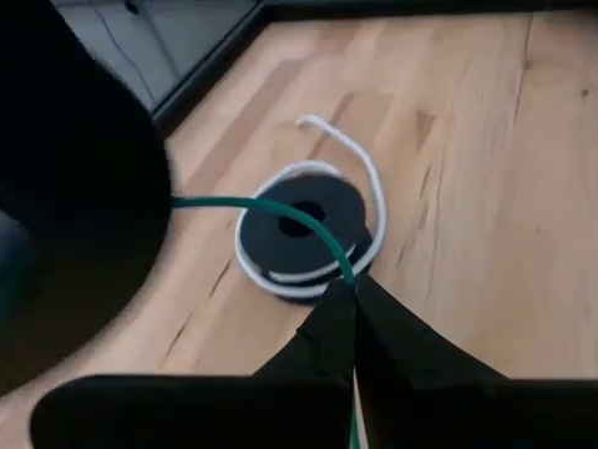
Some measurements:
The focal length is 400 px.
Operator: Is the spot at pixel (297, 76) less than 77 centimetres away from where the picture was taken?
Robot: Yes
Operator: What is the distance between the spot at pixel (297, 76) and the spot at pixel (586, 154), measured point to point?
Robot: Close to 23.8 centimetres.
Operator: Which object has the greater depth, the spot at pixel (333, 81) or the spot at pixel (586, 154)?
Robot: That would be the spot at pixel (333, 81).
